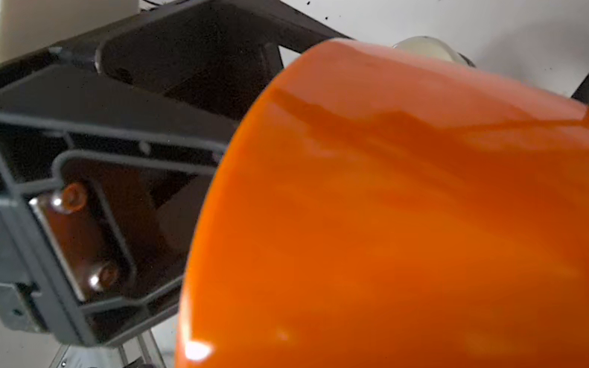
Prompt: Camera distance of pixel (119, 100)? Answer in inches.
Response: 5.2 inches or so.

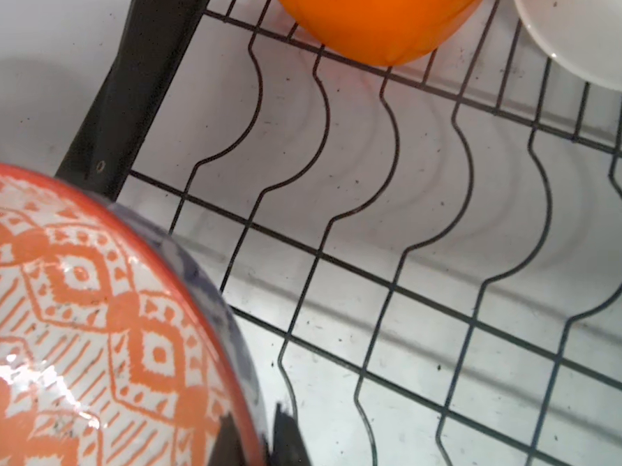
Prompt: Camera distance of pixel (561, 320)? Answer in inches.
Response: 8.5 inches or so.

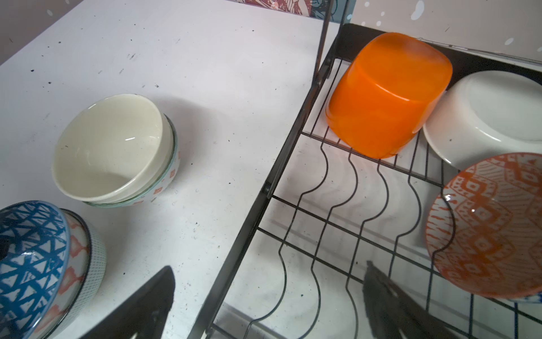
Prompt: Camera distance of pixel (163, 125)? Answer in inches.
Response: 7.7 inches or so.

